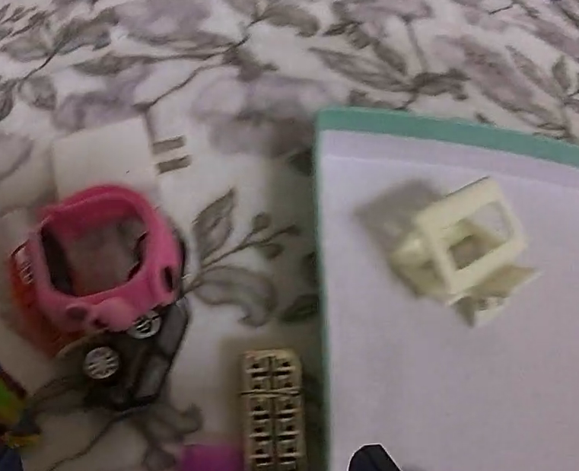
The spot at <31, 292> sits 6.0 inches from the camera.
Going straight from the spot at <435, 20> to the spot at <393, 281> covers 8.7 inches.
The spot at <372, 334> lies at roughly 7.0 inches from the camera.
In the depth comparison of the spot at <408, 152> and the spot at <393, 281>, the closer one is the spot at <393, 281>.
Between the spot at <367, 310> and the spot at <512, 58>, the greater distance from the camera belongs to the spot at <512, 58>.
